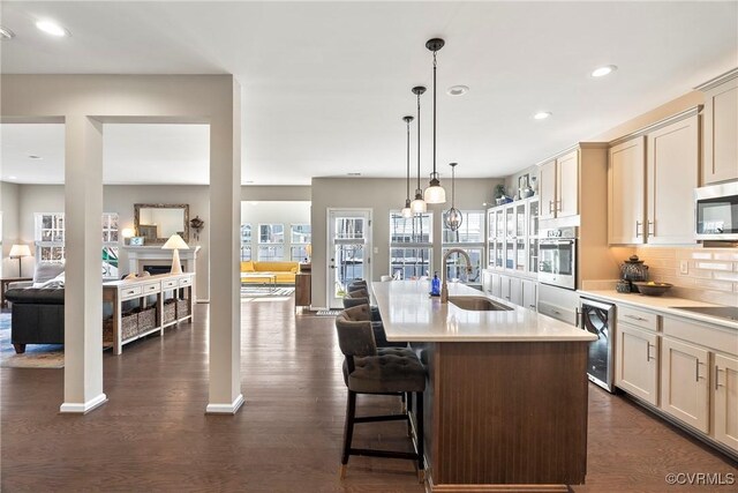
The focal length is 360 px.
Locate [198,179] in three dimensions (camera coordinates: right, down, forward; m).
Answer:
(-3.51, -1.38, 7.46)

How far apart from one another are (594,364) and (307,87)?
3.64 metres

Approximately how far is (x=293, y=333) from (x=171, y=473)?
3221mm

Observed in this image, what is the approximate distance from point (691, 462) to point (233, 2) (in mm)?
3809

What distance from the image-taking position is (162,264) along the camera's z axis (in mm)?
8023

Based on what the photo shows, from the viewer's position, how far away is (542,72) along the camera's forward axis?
2.75m

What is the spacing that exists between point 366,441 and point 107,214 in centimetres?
831

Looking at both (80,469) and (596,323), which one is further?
(596,323)

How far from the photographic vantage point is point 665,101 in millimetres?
3221

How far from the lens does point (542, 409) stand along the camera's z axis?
73.9 inches

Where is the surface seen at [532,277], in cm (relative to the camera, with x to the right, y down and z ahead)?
(222, 42, 493)

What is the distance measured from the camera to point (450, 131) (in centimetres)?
416

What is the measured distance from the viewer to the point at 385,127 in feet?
13.3

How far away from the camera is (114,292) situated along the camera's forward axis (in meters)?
4.30

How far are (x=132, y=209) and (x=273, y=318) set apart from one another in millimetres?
4510

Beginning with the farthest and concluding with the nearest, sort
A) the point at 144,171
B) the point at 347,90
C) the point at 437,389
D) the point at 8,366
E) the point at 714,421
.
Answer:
the point at 144,171 → the point at 8,366 → the point at 347,90 → the point at 714,421 → the point at 437,389

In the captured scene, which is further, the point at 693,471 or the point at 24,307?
the point at 24,307

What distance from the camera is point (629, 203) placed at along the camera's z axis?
336 centimetres

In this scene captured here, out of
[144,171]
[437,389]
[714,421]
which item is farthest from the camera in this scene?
[144,171]

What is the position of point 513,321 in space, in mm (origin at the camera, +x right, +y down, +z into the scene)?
(850, 440, 2125)

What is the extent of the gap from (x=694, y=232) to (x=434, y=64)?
2.28 metres

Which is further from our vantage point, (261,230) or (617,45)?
(261,230)

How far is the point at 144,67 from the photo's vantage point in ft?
8.89
